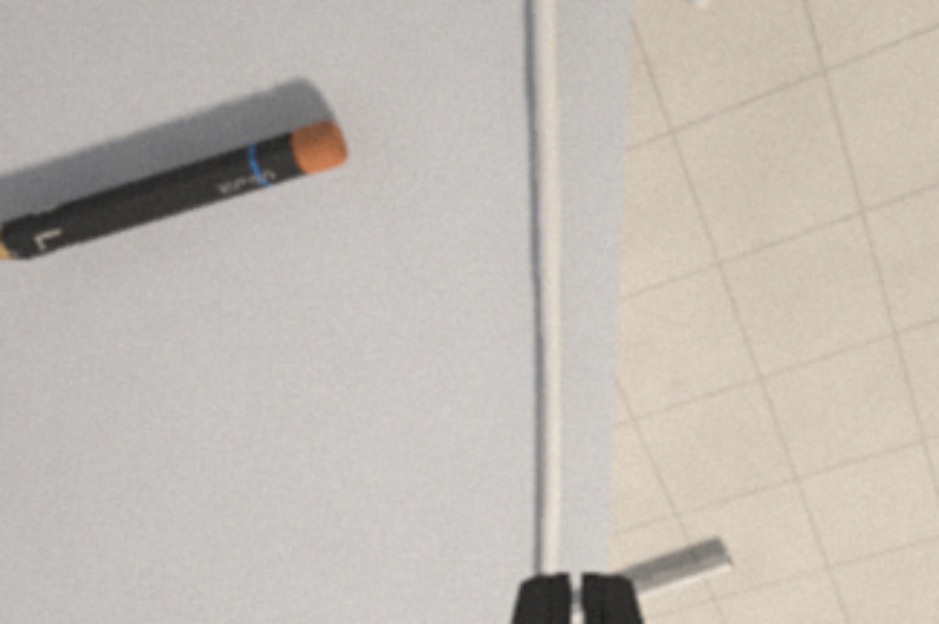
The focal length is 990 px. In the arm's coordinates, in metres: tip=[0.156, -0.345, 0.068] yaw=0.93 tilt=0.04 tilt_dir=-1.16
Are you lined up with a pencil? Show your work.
Pencil: pixel (169, 195)
Where the gripper would land: (579, 214)
Offset right in the image ≈ -0.081 m
Offset up in the image ≈ 0.008 m
Image right, in the arm's axes = (cos(yaw), sin(yaw)) = (cos(0.93), sin(0.93)) = (0.598, 0.802)
Image up, in the arm's axes = (-sin(yaw), cos(yaw)) = (-0.802, 0.598)
Move = offset right · image right + offset up · image up = -0.081 · (0.598, 0.802) + 0.008 · (-0.802, 0.598) = (-0.055, -0.060) m
Goal = tip + move = (0.156, -0.345) + (-0.055, -0.060) = (0.101, -0.405) m
Distance to move = √((-0.055)² + (-0.060)²) = 0.081 m
Lined up (within 0.02 m)? 0.081 ≥ 0.02, so no
